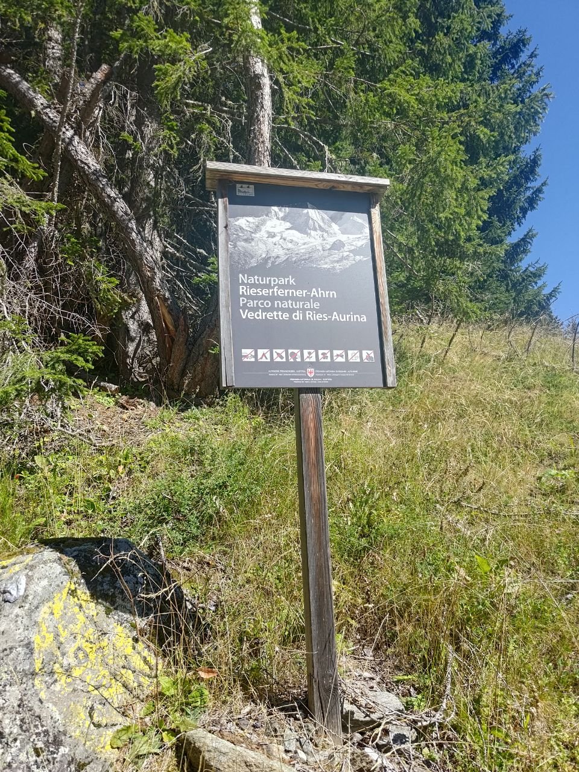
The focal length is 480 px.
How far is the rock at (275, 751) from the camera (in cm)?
213.3
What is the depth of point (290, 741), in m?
2.217
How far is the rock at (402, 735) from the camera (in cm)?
223.2
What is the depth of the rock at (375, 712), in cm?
237.1
